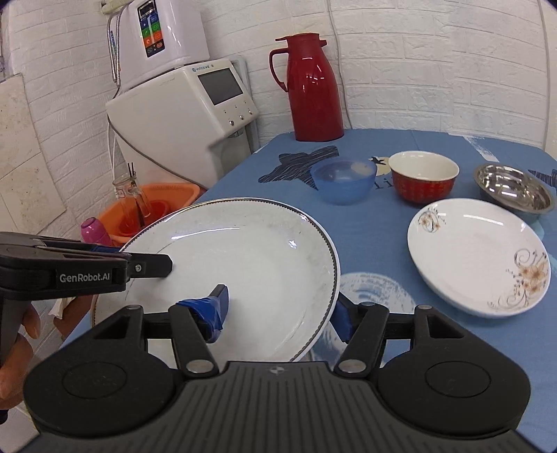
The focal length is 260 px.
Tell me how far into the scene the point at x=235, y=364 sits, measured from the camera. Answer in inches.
Approximately 2.3 inches.
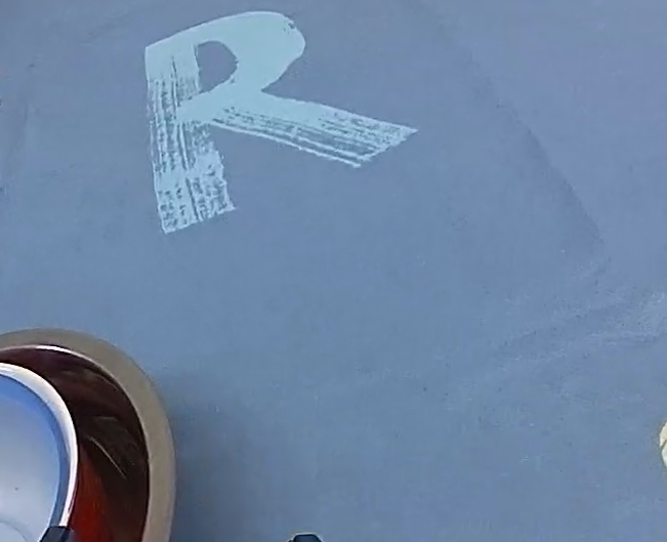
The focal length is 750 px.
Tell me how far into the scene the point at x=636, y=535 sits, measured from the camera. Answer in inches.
Approximately 7.1 inches.
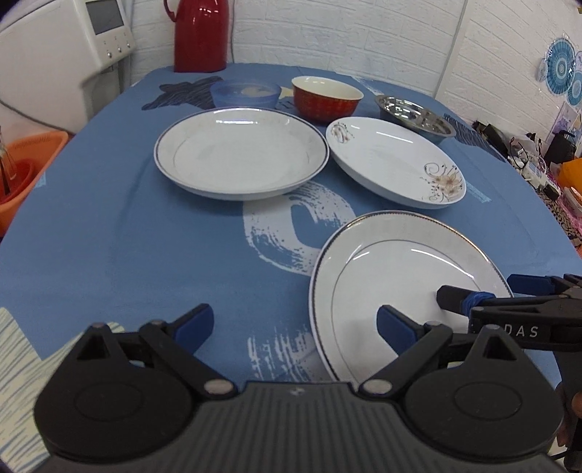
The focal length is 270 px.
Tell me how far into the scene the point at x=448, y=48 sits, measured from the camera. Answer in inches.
Approximately 24.5 inches.
